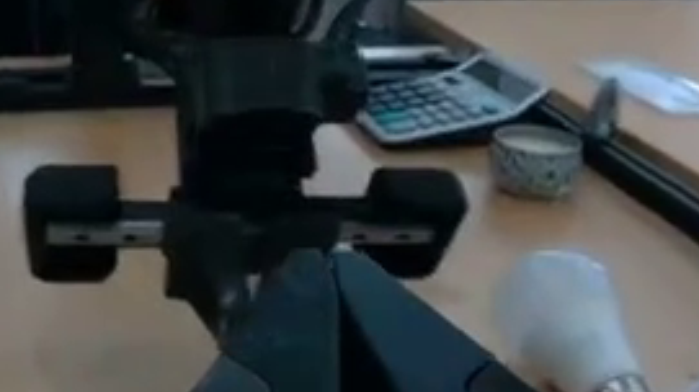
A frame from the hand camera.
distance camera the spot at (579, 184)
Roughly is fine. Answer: About 0.63m
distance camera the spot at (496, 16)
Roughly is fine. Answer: About 1.18m
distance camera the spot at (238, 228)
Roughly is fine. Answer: About 0.35m
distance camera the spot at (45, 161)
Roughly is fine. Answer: About 0.61m
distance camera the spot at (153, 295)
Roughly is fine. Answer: About 0.45m
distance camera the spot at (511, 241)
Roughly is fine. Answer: About 0.54m
